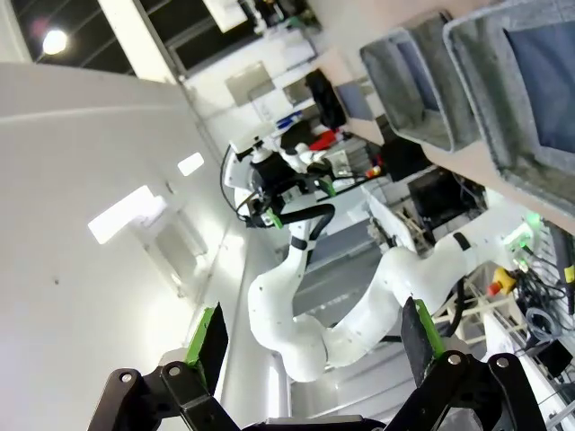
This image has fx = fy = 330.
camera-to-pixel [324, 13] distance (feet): 13.1
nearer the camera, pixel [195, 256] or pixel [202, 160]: pixel [195, 256]
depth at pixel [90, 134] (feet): 7.9
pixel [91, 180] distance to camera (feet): 7.2
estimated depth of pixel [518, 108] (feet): 1.1
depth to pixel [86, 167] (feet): 7.2
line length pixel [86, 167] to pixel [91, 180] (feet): 0.4
